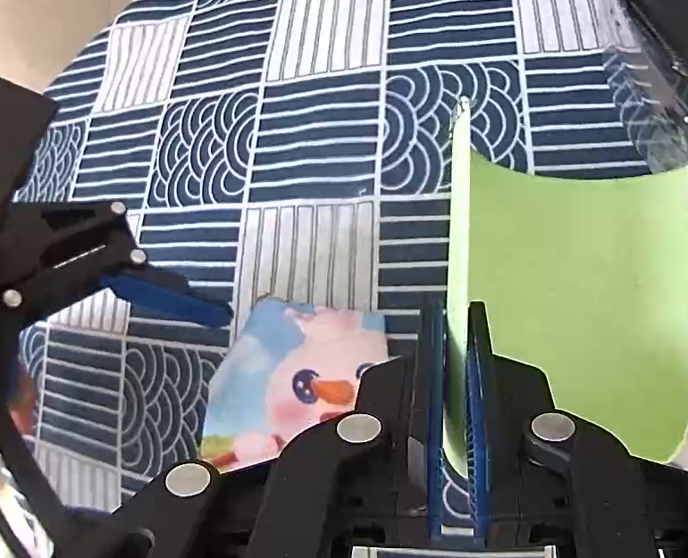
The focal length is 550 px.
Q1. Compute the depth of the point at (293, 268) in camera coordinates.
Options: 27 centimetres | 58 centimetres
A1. 27 centimetres

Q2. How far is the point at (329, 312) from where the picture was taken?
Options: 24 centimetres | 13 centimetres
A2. 24 centimetres

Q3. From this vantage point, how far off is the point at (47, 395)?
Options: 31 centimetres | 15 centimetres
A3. 31 centimetres

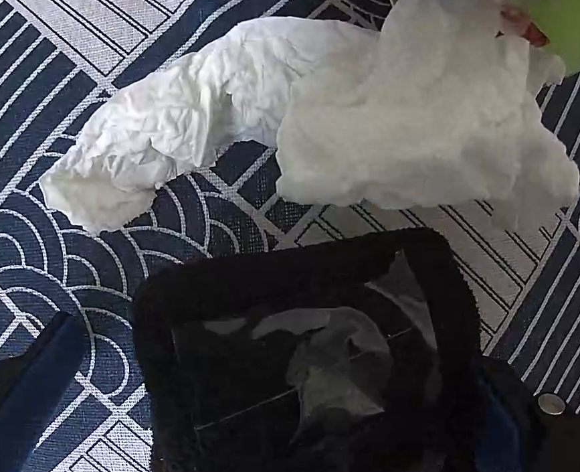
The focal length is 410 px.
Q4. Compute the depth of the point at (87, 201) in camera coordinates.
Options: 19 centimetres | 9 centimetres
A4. 9 centimetres

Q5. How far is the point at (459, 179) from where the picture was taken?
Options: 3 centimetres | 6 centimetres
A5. 6 centimetres

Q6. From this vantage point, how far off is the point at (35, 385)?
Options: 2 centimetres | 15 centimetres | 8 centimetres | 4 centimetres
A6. 8 centimetres

